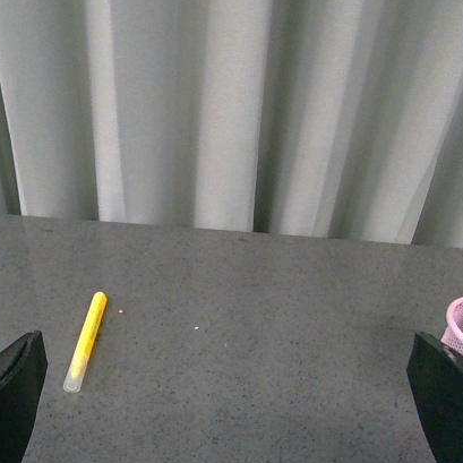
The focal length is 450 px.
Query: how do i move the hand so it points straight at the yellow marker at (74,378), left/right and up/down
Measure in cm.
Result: Left 10.6 centimetres, down 23.2 centimetres
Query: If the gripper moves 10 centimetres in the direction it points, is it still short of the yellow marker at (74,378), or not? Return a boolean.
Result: True
